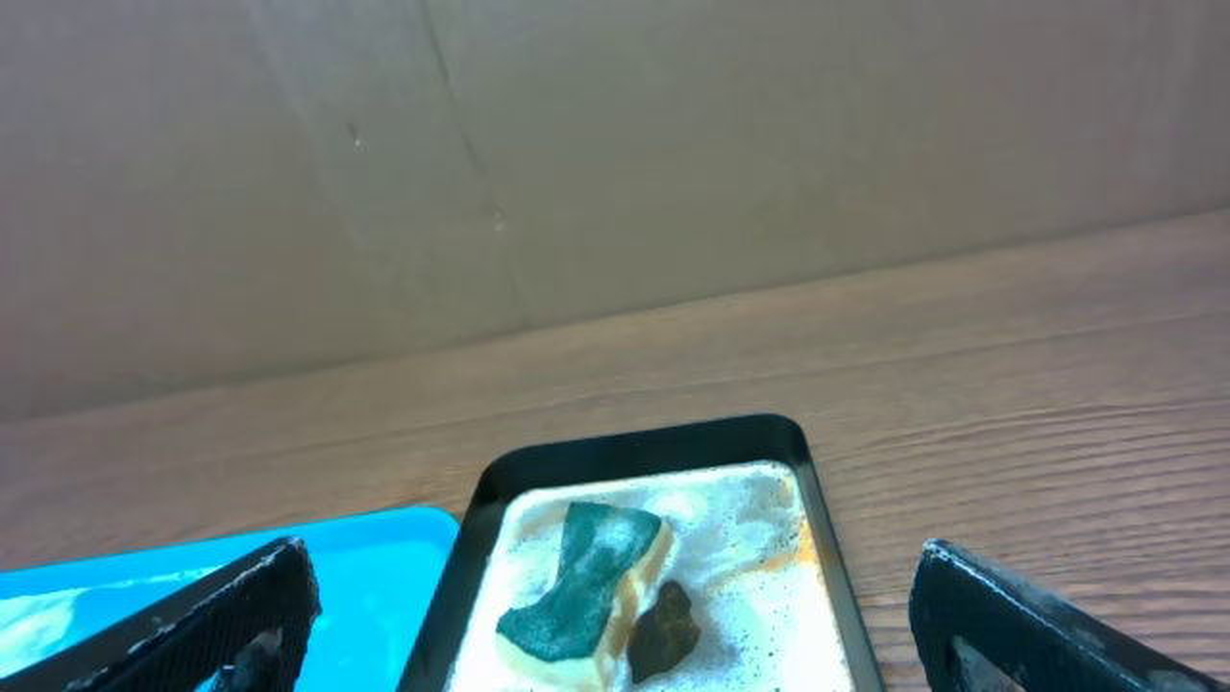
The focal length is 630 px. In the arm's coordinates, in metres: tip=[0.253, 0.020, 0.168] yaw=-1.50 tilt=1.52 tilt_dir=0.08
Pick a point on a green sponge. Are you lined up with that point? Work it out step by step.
Green sponge: at (579, 579)
Where the gripper would land if lowered vertically: below the image
Gap right in the image ≈ -0.048 m
Gap up in the image ≈ 0.137 m
Image right, in the arm's axes = (cos(yaw), sin(yaw)) = (cos(-1.50), sin(-1.50)) = (0.071, -0.997)
Image up, in the arm's axes = (-sin(yaw), cos(yaw)) = (0.997, 0.071)
Move = gap right × image right + gap up × image up = -0.048 × (0.071, -0.997) + 0.137 × (0.997, 0.071) = (0.133, 0.058) m
New position = tip + move = (0.253, 0.020) + (0.133, 0.058) = (0.386, 0.078) m
Distance to move = √(0.133² + 0.058²) = 0.145 m
Lined up (within 0.02 m)? 0.145 ≥ 0.02, so no
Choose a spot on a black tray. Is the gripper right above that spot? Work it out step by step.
Black tray: at (644, 446)
Where the gripper would land if lowered vertically: below the image
Gap right in the image ≈ -0.014 m
Gap up in the image ≈ 0.235 m
Image right, in the arm's axes = (cos(yaw), sin(yaw)) = (cos(-1.50), sin(-1.50)) = (0.071, -0.997)
Image up, in the arm's axes = (-sin(yaw), cos(yaw)) = (0.997, 0.071)
Move = gap right × image right + gap up × image up = -0.014 × (0.071, -0.997) + 0.235 × (0.997, 0.071) = (0.233, 0.031) m
New position = tip + move = (0.253, 0.020) + (0.233, 0.031) = (0.486, 0.051) m
Distance to move = √(0.233² + 0.031²) = 0.235 m
Lined up (within 0.02 m)? 0.235 ≥ 0.02, so no
